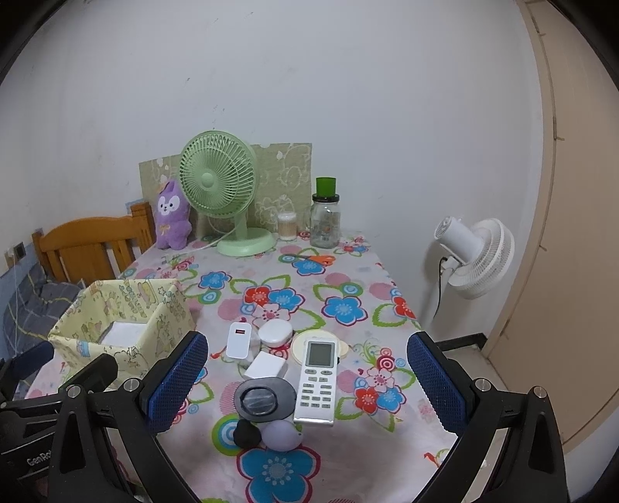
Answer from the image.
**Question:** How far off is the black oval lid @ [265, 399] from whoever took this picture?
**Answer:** 237 mm

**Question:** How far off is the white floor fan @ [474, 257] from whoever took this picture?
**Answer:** 619 mm

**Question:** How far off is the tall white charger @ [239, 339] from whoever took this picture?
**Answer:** 273 mm

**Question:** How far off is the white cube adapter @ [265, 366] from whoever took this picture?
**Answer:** 278 mm

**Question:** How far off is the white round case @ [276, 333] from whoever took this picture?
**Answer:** 341 mm

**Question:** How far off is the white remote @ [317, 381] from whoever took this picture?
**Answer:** 257 mm

